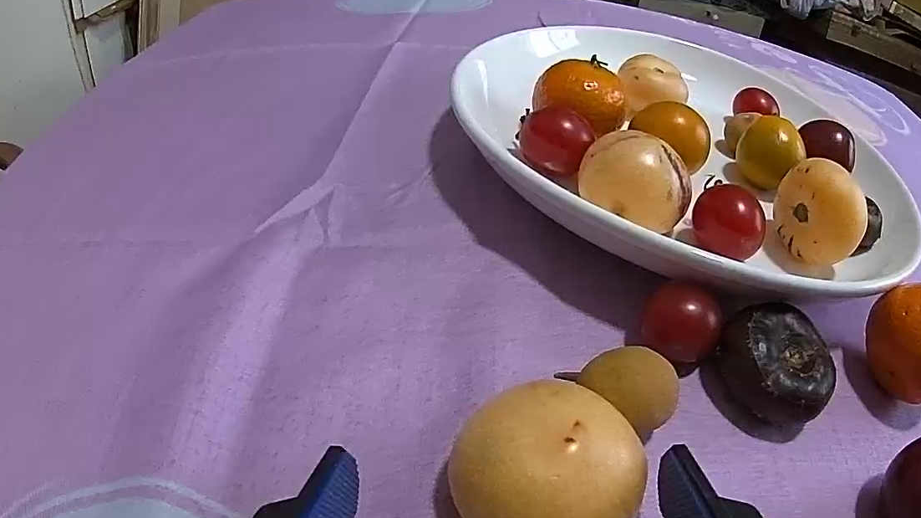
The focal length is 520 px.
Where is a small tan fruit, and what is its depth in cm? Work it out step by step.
Location: (630, 387)
Edges: (594, 357), (673, 412)
Span in pixels = √((673 - 594)² + (412 - 357)²) = 96 px
Real span ≈ 2.7 cm
Depth = focal length · real span / span in pixels = 520 · 2.7 / 96 = 14.6 cm
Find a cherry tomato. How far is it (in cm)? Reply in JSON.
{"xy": [682, 320], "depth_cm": 15.6}
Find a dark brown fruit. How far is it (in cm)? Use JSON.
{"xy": [778, 361], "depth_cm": 14.8}
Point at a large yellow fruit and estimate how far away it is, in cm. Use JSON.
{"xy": [547, 475], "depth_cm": 10.1}
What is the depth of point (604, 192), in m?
0.183
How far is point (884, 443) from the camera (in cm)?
15.5
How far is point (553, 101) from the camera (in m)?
0.222
